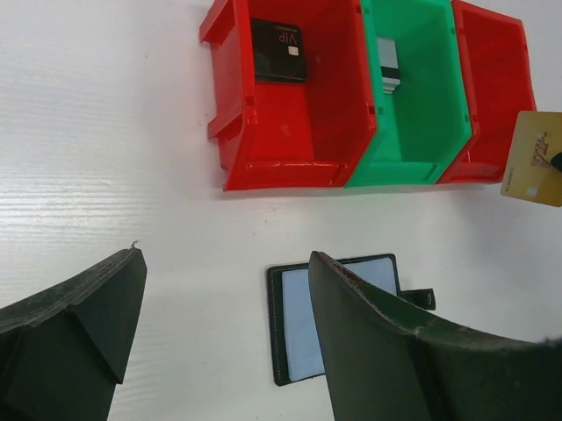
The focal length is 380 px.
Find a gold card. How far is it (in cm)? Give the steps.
Pixel: (543, 159)
Edges: (532, 201), (553, 112)
Size in pixels = √((553 − 532)² + (201 − 112)²) = 91 px
Physical size ≈ 8.3 cm
Depth = focal length × physical size / size in pixels = 380 × 8.3 / 91 = 34.7 cm
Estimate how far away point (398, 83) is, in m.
0.413
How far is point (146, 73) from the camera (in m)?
0.316
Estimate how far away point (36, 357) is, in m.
0.073
